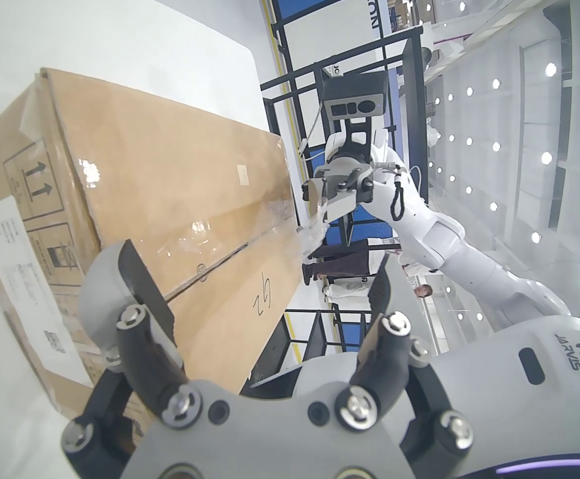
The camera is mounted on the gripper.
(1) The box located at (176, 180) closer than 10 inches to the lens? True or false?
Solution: true
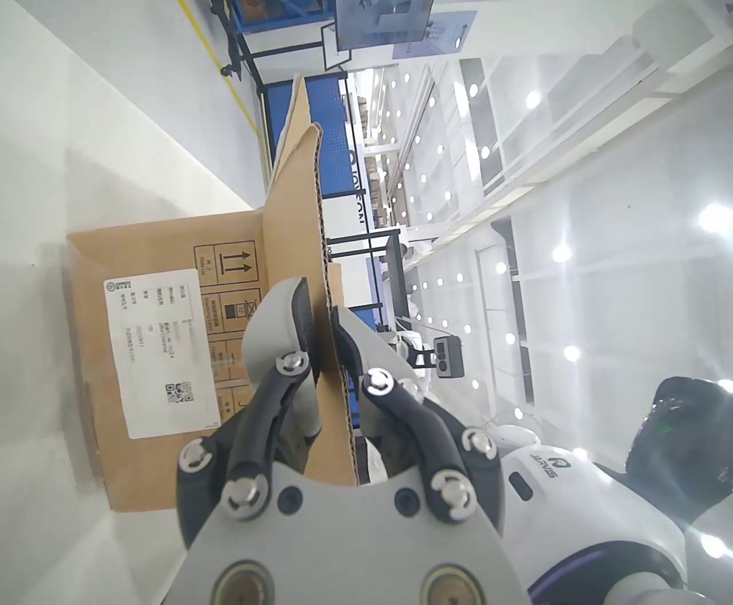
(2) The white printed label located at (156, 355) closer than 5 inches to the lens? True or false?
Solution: false
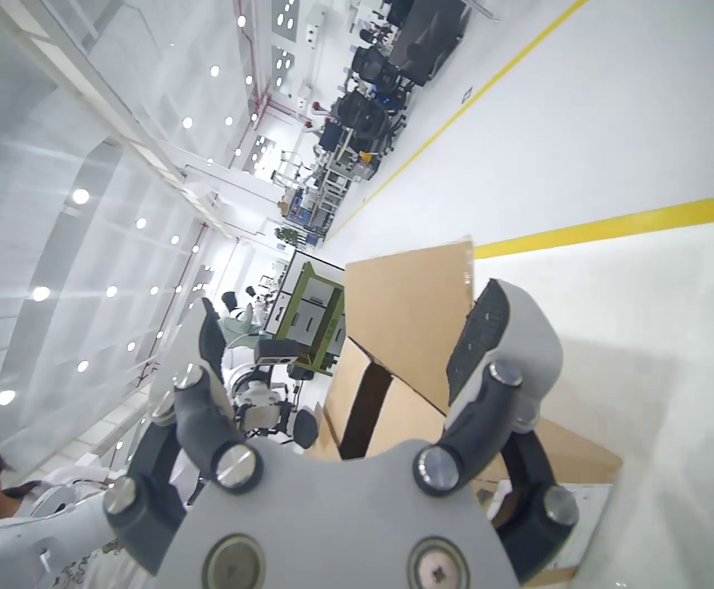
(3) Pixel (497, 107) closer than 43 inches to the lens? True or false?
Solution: false
